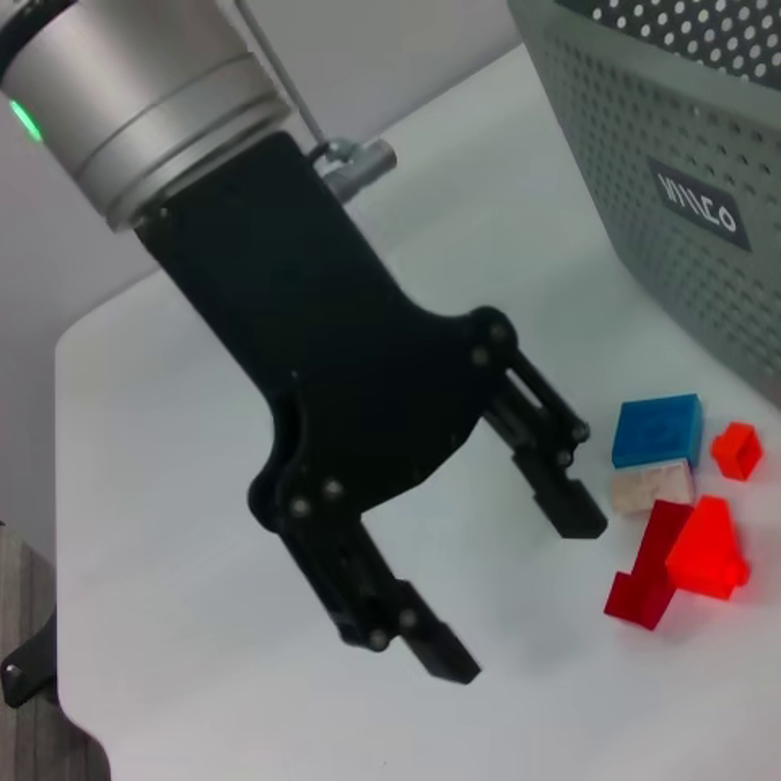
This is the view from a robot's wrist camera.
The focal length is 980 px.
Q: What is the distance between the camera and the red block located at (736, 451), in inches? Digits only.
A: 14.2
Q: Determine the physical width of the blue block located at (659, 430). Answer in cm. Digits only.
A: 3.3
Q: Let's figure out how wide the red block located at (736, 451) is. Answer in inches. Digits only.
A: 0.7
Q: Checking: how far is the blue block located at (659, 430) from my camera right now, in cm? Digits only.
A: 39.1
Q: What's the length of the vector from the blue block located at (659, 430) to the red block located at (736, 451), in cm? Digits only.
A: 3.8
